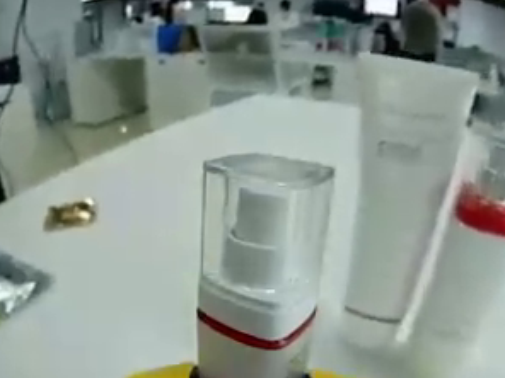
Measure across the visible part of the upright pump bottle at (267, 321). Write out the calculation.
Physical span ≈ 3.1 cm
Edges: (196, 312), (313, 327)
Span in pixels = √((313 - 196)² + (327 - 312)²) = 118 px
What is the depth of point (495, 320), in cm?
24.4
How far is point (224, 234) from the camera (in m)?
0.08
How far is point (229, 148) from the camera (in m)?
0.60
